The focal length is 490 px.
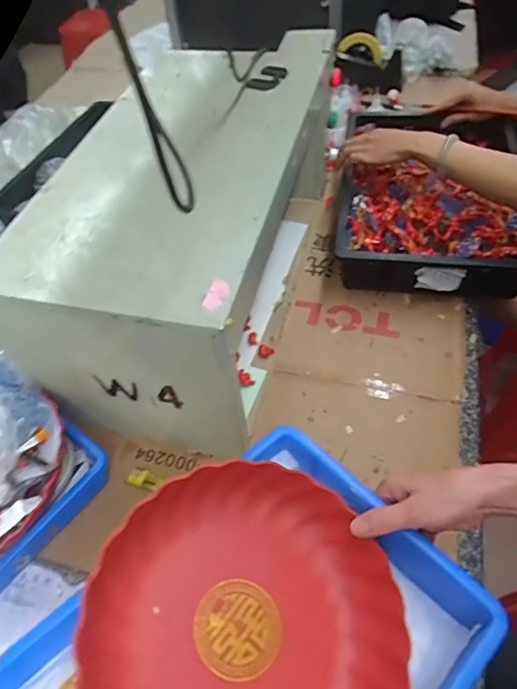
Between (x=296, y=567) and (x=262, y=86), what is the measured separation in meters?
0.65

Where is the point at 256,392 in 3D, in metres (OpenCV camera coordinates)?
(-0.003, 0.070, 0.717)

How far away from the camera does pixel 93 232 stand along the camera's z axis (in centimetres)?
54.5

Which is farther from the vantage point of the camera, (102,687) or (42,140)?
(42,140)

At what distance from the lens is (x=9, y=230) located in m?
0.55

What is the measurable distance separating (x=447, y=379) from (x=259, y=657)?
0.47 meters

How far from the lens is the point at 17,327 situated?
0.53m

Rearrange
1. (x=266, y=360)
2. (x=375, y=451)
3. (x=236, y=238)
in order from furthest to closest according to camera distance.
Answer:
(x=266, y=360) → (x=375, y=451) → (x=236, y=238)

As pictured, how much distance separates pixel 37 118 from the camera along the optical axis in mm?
1111

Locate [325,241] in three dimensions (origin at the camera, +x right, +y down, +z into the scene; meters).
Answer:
(0.124, -0.192, 0.918)

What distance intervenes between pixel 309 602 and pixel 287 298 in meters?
0.48

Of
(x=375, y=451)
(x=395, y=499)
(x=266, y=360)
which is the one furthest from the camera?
(x=266, y=360)

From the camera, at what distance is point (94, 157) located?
2.093ft

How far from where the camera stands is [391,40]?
1.29 m

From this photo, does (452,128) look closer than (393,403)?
No

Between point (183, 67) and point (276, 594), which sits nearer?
point (276, 594)

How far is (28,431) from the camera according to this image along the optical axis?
1.949 ft

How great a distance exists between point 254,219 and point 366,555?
0.35m

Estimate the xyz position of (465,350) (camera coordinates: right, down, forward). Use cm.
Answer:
(31.4, 0.9, 75.4)

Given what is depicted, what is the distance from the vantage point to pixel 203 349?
47.4 centimetres

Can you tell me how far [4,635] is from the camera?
56.0cm

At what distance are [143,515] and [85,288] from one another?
232mm

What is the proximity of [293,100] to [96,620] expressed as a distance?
0.66 metres
